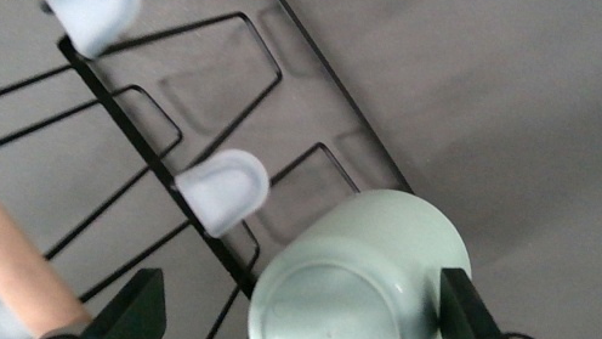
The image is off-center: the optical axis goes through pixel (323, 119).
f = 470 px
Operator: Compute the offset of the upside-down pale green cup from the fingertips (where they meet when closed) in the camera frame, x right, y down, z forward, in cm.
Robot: (2.2, 0.0, -2.0)
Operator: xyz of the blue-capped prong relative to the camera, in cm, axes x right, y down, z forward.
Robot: (-2.8, 2.0, 13.6)
